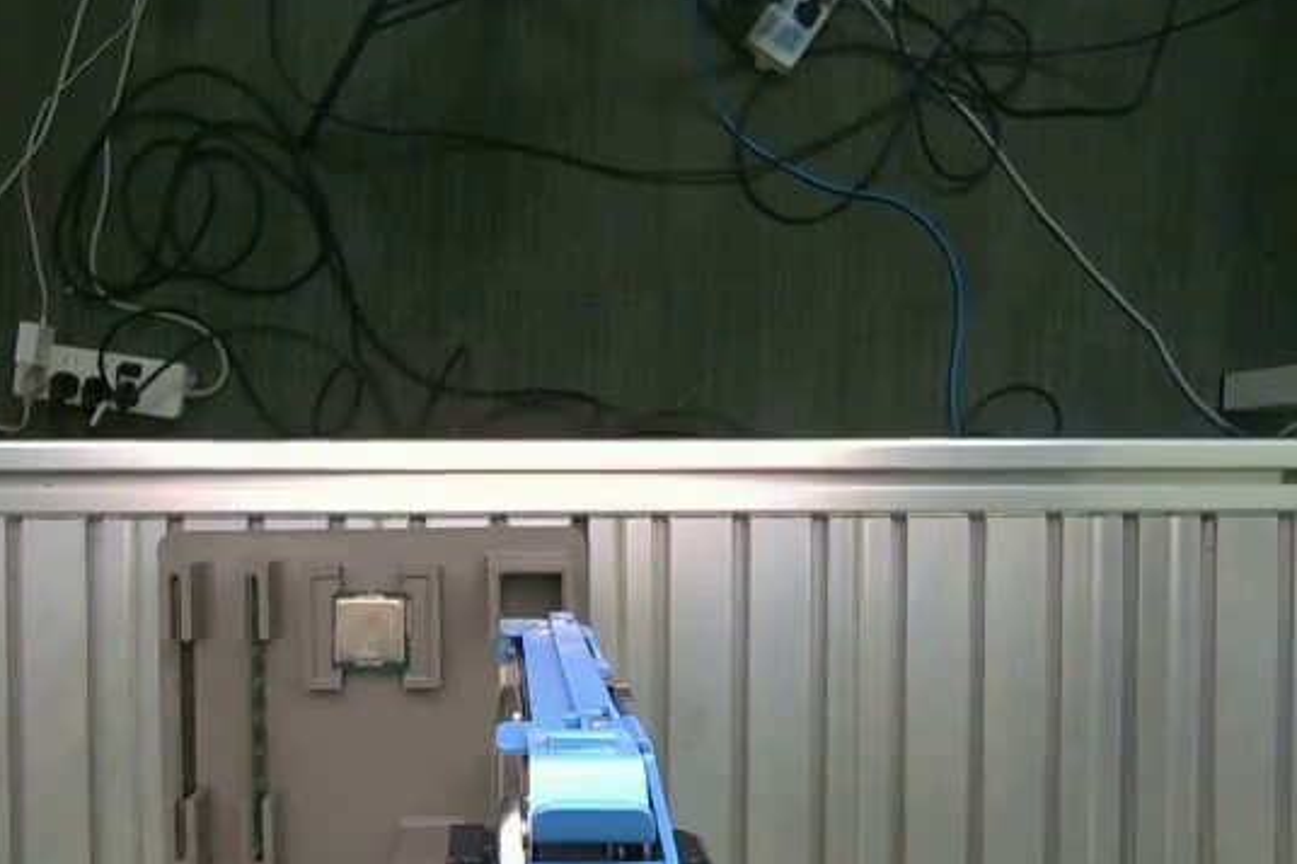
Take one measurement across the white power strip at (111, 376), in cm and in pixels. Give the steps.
True size ≈ 22.6 cm
Opposite edges: (16, 359), (187, 390)
Size in pixels = √((187 − 16)² + (390 − 359)²) = 174 px
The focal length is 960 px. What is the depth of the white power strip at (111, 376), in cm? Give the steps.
Distance from the camera = focal length × true size ÷ size in pixels = 960 × 22.6 ÷ 174 = 124.7 cm
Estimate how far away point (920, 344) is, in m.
1.319
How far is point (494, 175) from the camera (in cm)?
130.8
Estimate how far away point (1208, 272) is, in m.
1.327
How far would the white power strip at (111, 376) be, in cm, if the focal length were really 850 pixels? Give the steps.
Distance from the camera = focal length × true size ÷ size in pixels = 850 × 22.6 ÷ 174 = 110.4 cm
